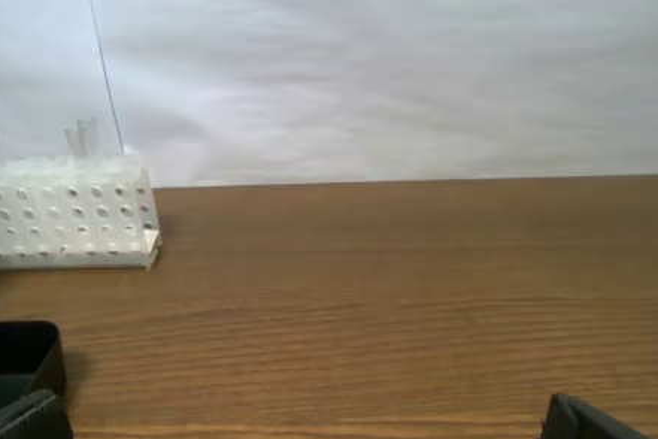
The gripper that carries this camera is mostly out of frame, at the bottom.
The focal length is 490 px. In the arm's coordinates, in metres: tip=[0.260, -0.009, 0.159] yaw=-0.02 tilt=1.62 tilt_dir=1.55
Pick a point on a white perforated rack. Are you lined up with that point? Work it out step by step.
White perforated rack: pixel (58, 211)
Where the gripper would land, going straight down: below the picture
Gap right in the picture ≈ -0.245 m
Gap up in the picture ≈ 0.317 m
Picture right, in the arm's axes = (cos(yaw), sin(yaw)) = (cos(-0.02), sin(-0.02)) = (1.000, -0.020)
Picture up, in the arm's axes = (-sin(yaw), cos(yaw)) = (0.020, 1.000)
Move = gap right × picture right + gap up × picture up = -0.245 × (1.000, -0.020) + 0.317 × (0.020, 1.000) = (-0.239, 0.322) m
Target = tip + move = (0.260, -0.009) + (-0.239, 0.322) = (0.021, 0.313) m
Length of the move = √((-0.239)² + 0.322²) = 0.401 m
Lined up (within 0.02 m)? 0.401 ≥ 0.02, so no
